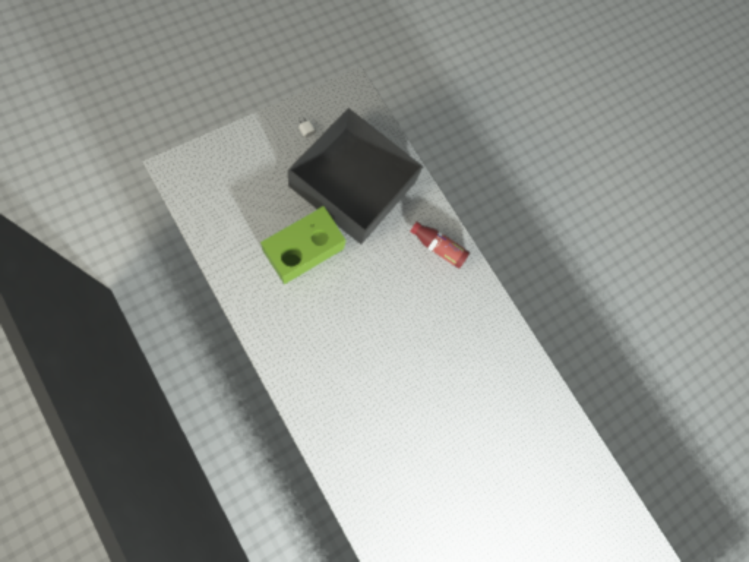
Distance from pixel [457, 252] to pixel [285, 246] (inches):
14.7
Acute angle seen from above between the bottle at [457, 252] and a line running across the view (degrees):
33
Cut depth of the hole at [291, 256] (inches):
2.2
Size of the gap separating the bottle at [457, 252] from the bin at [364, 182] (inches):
2.5
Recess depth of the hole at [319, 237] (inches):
0.5
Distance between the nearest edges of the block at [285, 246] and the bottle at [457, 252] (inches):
5.9
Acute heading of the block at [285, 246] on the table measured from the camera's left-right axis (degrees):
34
